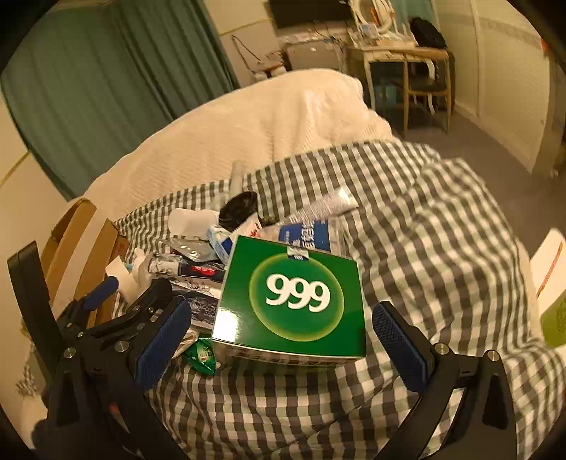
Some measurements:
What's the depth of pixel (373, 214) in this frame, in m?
0.233m
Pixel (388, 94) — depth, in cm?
152.6cm
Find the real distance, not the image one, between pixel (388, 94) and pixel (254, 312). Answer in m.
2.192m
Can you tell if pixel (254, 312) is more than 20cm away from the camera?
No
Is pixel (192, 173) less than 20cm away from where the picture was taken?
No
